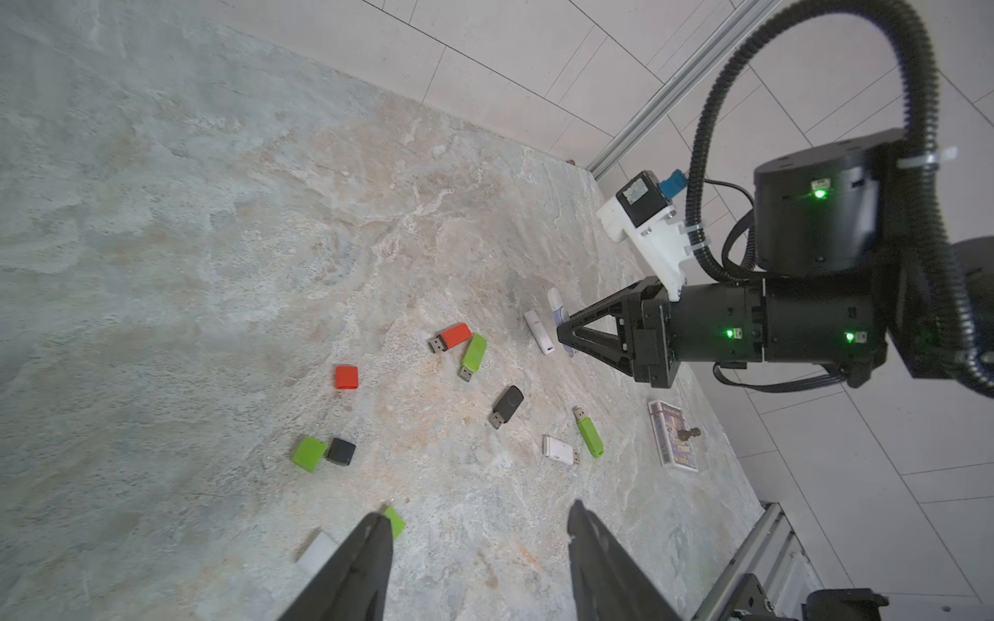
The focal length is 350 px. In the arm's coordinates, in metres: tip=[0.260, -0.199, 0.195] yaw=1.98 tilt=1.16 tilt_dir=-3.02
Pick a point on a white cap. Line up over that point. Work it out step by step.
White cap: pixel (317, 551)
Going straight down, the gripper lands at: (324, 557)
Error right in the picture ≈ -0.006 m
Error up in the picture ≈ 0.002 m
Picture right, in the arm's axes = (cos(yaw), sin(yaw)) = (cos(1.98), sin(1.98)) = (-0.398, 0.917)
Picture up, in the arm's axes = (-sin(yaw), cos(yaw)) = (-0.917, -0.398)
Move = error right * picture right + error up * picture up = -0.006 * (-0.398, 0.917) + 0.002 * (-0.917, -0.398) = (0.001, -0.006) m
New position = tip + move = (0.260, -0.199) + (0.001, -0.006) = (0.261, -0.205) m
Length of the move = sqrt(0.001^2 + (-0.006)^2) = 0.006 m
Lined up before moving (within 0.02 m)? 0.006 < 0.02, so yes
